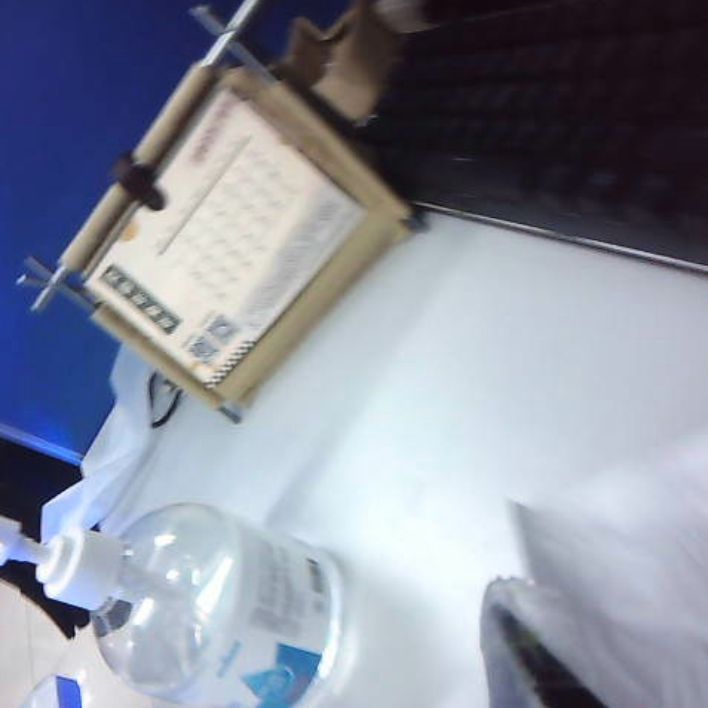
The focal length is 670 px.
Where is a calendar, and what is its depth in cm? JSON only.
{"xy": [202, 270], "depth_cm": 43.7}
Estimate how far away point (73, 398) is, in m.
0.682
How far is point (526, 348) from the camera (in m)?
0.305
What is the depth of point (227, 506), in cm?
44.5
